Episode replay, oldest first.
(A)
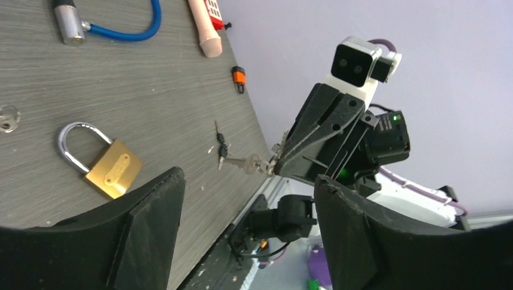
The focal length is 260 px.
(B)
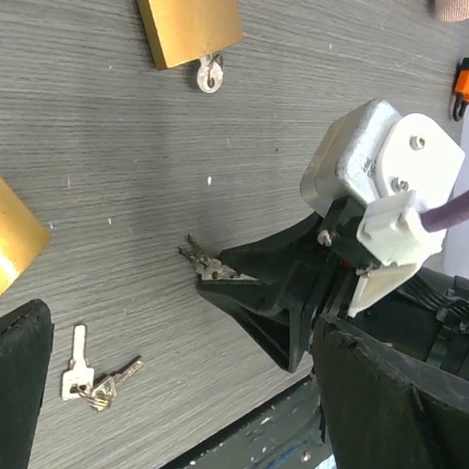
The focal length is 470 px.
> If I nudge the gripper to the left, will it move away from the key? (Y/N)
N
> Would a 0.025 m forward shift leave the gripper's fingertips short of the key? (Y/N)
Y
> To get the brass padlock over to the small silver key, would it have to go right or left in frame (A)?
right
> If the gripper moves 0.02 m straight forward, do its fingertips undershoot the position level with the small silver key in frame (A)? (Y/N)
Y
